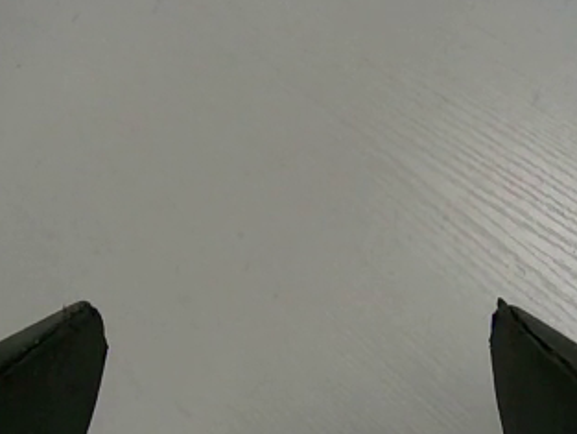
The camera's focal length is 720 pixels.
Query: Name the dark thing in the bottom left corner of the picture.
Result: A gripper finger
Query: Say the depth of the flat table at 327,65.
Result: 40.7 centimetres.
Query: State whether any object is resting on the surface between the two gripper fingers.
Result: No, nothing is there.
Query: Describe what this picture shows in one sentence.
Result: A bare, pale grey surface with a faint wood-grain texture is seen from above, with two dark gripper fingers at the lower corners.
